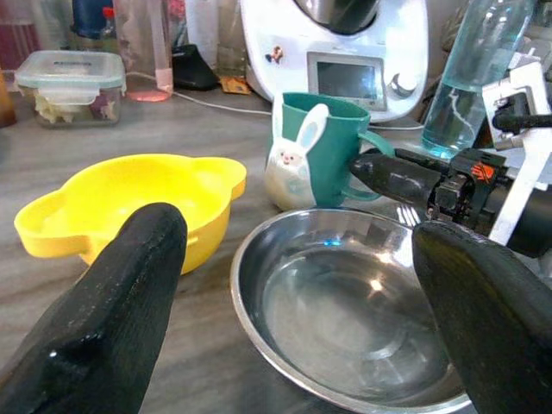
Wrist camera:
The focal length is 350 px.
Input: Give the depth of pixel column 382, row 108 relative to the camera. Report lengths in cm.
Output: 53.1 centimeters.
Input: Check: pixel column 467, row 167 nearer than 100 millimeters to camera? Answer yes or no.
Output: No.
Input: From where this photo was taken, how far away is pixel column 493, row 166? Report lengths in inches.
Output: 8.5 inches.
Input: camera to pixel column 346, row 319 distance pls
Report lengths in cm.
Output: 22.8 centimeters.
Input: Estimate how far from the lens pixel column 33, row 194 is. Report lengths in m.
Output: 0.305 meters.
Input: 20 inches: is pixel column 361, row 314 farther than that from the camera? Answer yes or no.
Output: No.
